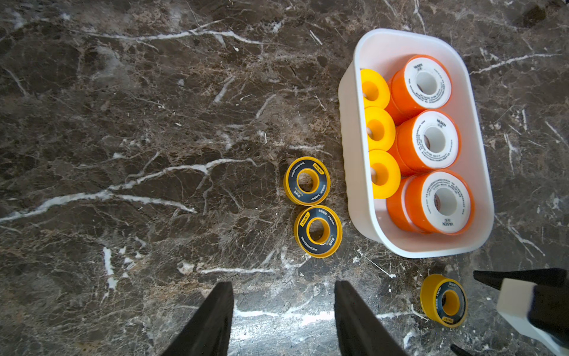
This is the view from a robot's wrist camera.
Viewed through the wrist-mounted camera, the ringed spool at <443, 295> is displaced vertically from the gripper's boresight by 15.9 centimetres down.
The fingertips would draw level with the orange white-faced tape spool at <419, 85> after a forward move of 23.7 centimetres.
With respect to the fingers, the ringed spool at <443, 295> is located on the right.
From the fingertips, the distance to the white storage box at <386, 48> comes to 29.8 centimetres.
Centering the tool tip on the orange white-faced tape spool at <419, 85> calls for a sideways translation of 19.1 centimetres right.
The approach-axis offset between the TCP and the ringed spool at <443, 295> is 10.5 centimetres.
The gripper's vertical error to the orange white-faced tape spool at <419, 85>, expressed in its own frame, is 7.0 centimetres up.
